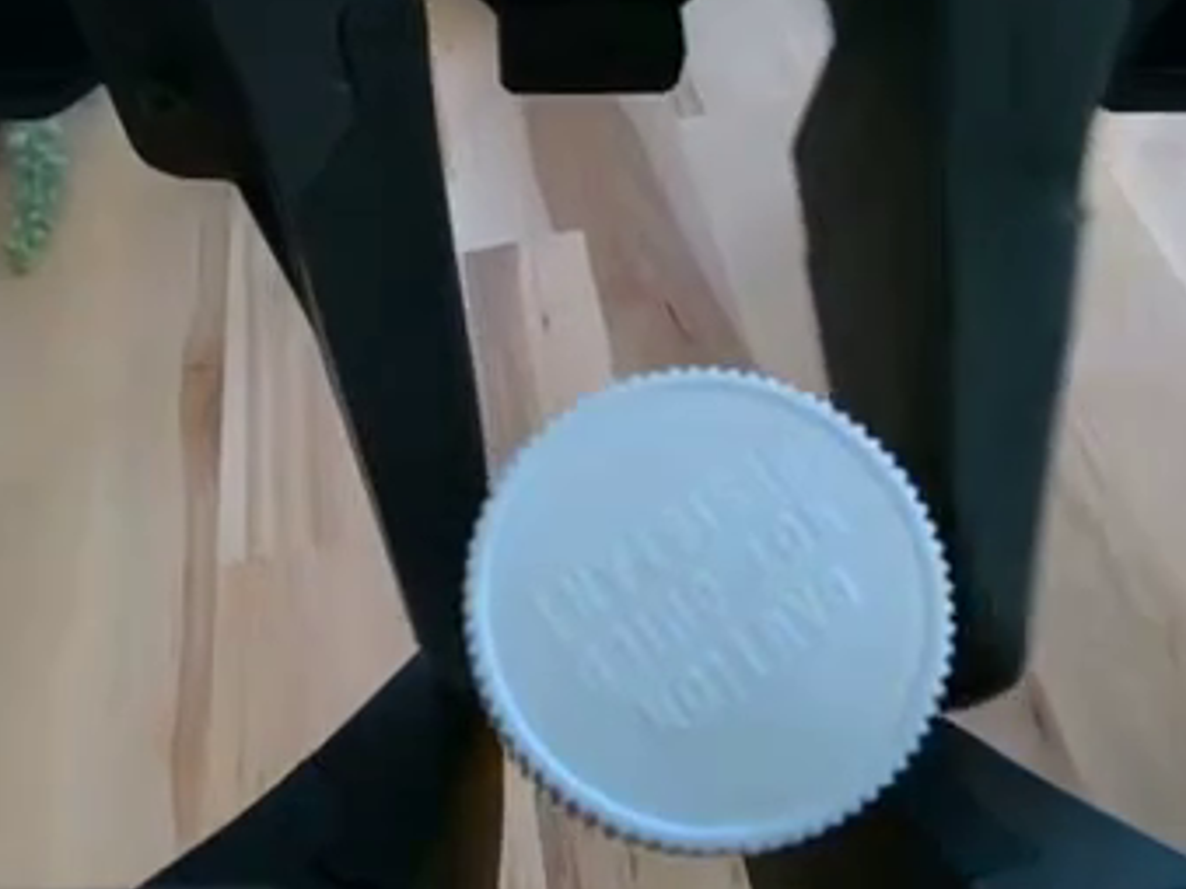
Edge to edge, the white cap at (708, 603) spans 1 inch.
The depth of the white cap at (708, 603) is 3 inches.
